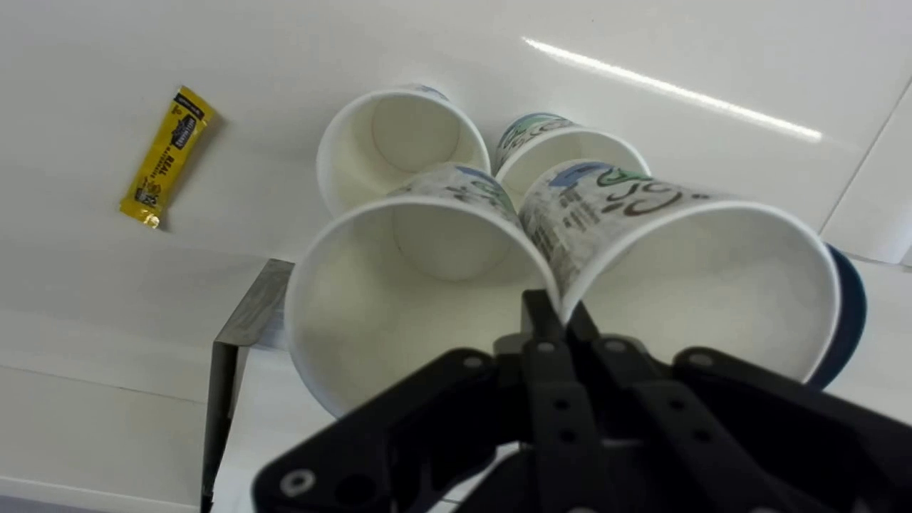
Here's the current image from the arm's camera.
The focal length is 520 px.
I'm curious how wide the mayonnaise packet at pixel [167, 156] is. (in centimeters)
2.7cm
Estimate depth: the glossy countertop at pixel [712, 28]. (in centimeters)
33.8cm
